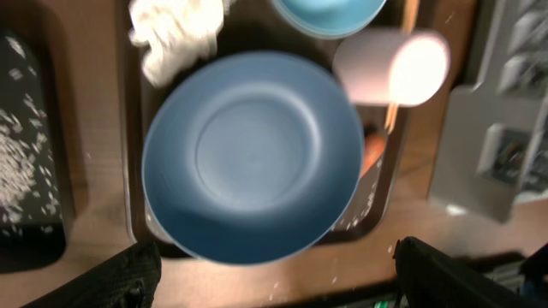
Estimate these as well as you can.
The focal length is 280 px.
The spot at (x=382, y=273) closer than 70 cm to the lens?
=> yes
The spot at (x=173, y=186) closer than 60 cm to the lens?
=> yes
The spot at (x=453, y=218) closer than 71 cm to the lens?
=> yes
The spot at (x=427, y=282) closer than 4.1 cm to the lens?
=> no
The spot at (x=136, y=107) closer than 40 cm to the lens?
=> yes
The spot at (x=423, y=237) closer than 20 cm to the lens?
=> no
